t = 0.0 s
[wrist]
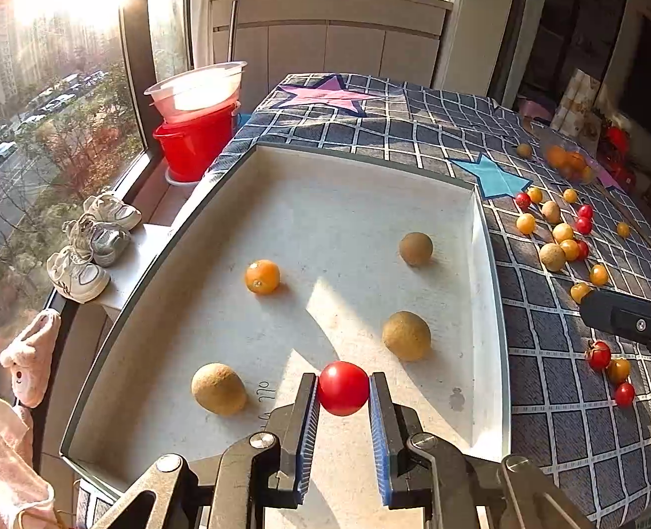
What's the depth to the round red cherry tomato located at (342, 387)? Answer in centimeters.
10.3
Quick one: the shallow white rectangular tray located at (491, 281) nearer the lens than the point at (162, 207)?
Yes
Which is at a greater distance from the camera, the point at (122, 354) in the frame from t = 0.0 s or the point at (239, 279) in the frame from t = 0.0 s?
point at (239, 279) in the frame from t = 0.0 s
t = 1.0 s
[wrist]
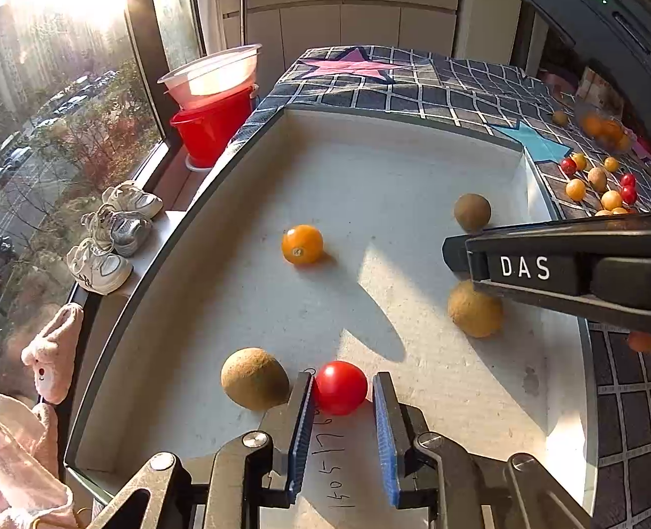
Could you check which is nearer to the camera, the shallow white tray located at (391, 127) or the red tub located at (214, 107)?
shallow white tray
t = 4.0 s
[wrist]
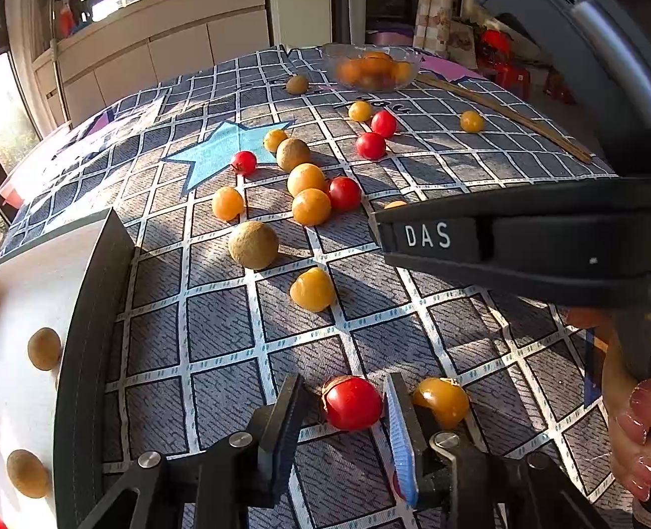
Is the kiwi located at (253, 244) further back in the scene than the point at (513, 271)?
Yes
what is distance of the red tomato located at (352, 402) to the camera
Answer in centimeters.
10.2
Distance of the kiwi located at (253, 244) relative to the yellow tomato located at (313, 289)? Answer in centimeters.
4.0
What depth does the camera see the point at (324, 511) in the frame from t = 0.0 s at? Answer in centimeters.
11.1
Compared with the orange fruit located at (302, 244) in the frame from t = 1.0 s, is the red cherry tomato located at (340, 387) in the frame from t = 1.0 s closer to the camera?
Yes
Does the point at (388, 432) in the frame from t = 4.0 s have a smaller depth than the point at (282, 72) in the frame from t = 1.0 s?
Yes
